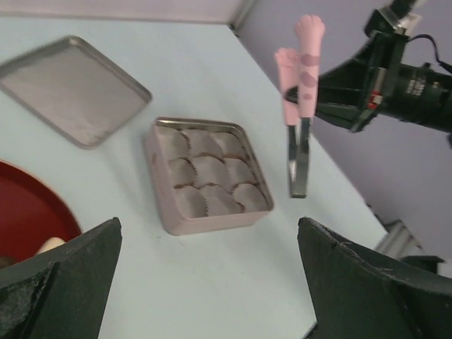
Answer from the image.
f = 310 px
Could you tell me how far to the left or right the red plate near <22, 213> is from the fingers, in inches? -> 9.0 inches to the left
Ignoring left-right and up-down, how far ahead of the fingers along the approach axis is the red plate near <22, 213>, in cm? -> 13.1 centimeters
